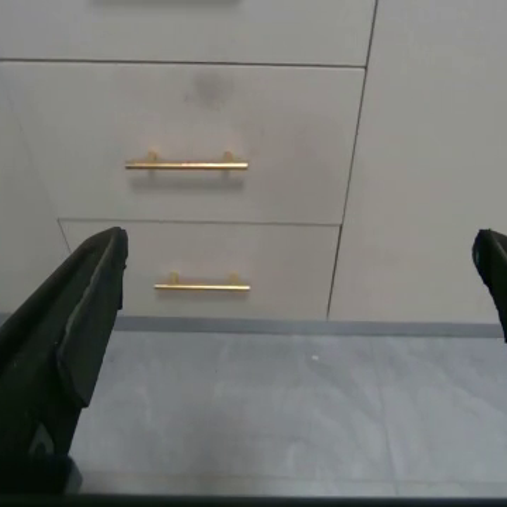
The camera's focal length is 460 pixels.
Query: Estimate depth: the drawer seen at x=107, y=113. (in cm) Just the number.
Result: 56.3
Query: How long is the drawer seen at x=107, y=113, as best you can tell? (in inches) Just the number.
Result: 16.4
